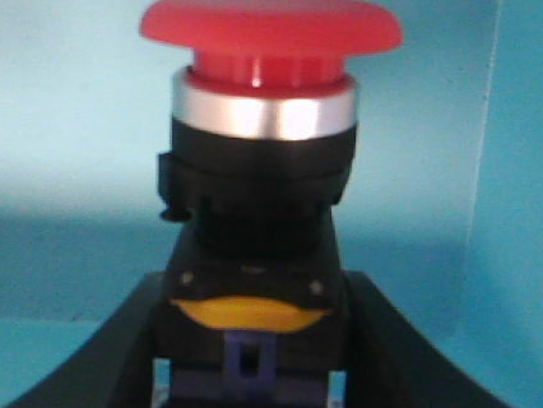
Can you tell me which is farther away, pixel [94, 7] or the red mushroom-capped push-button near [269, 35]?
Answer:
pixel [94, 7]
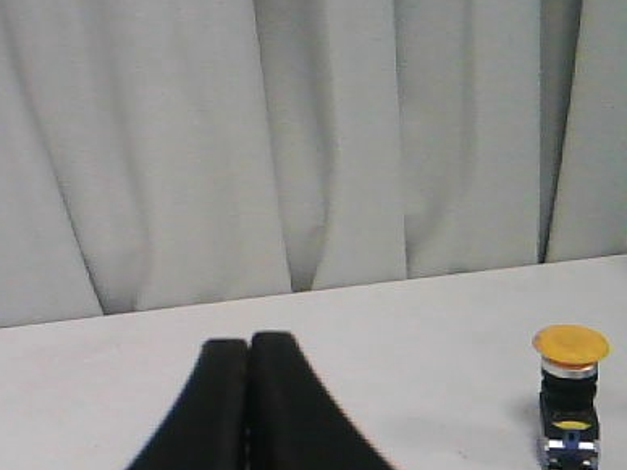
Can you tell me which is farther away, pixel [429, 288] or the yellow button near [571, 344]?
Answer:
pixel [429, 288]
